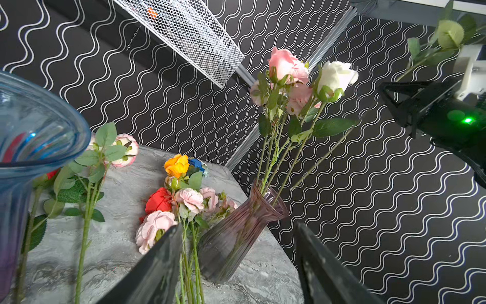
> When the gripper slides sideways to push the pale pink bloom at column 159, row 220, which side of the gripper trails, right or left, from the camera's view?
right
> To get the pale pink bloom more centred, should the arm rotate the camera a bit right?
no
